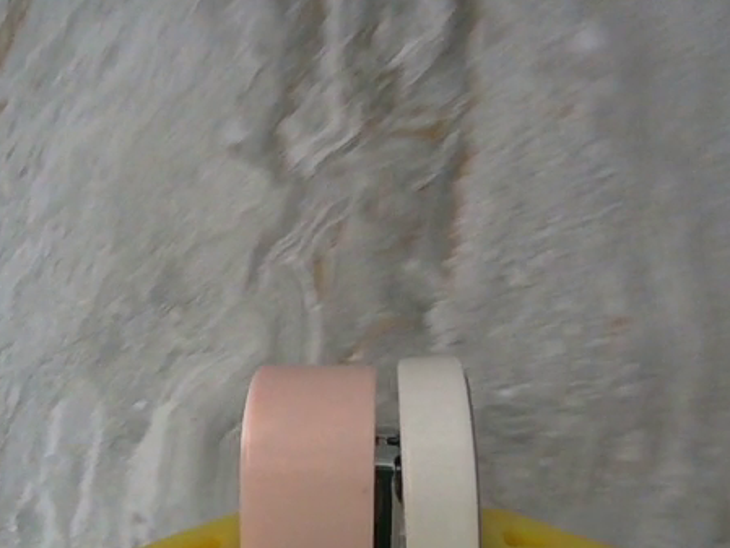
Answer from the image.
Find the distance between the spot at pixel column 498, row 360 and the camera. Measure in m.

0.175m

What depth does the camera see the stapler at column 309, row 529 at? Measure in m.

0.070m

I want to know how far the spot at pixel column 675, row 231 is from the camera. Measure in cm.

19.3cm

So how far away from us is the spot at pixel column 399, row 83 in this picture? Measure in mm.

190mm

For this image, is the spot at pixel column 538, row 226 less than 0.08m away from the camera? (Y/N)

N

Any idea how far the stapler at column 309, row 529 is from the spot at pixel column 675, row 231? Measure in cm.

16.4cm

